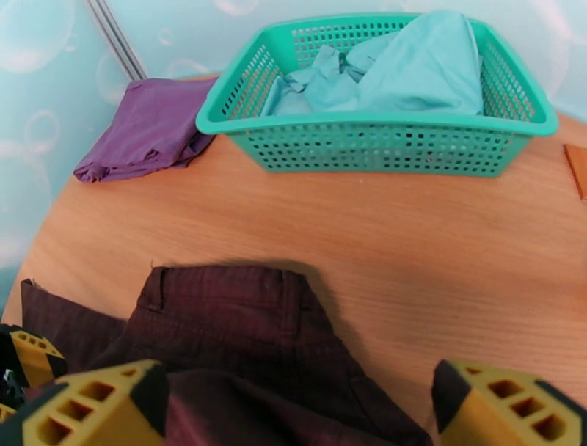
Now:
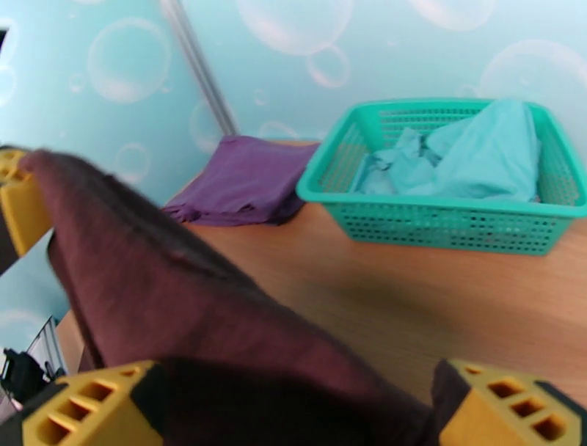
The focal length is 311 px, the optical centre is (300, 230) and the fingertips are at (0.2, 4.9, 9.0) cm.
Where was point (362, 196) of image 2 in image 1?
[272, 119]
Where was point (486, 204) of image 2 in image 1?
[424, 117]
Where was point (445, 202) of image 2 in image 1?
[373, 116]
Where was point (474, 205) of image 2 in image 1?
[409, 119]
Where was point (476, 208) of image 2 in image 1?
[412, 122]
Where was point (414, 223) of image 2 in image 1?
[336, 145]
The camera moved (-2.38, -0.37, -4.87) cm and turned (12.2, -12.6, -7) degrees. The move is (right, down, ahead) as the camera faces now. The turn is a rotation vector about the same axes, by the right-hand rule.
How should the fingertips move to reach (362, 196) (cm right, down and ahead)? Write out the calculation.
Same point in image 1: (272, 119)
Lens distortion: too large to triangulate
Depth by eye ≈ 30.9 cm
Right of the camera ≈ 6.3 cm
Down from the camera ≈ -3.5 cm
From the fingertips = (right, down, depth) - fingertips = (6.3, -3.5, 30.9) - (0.2, 4.9, 9.0) = (6.1, -8.4, 21.9) cm
Between the fingers? no
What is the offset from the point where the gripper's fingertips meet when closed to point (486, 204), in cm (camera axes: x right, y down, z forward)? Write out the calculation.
Same point in image 1: (424, 117)
Lens distortion: too large to triangulate
Depth by eye ≈ 24.3 cm
Right of the camera ≈ 17.0 cm
Down from the camera ≈ -2.4 cm
From the fingertips = (right, down, depth) - fingertips = (17.0, -2.4, 24.3) - (0.2, 4.9, 9.0) = (16.8, -7.3, 15.3) cm
Between the fingers? no
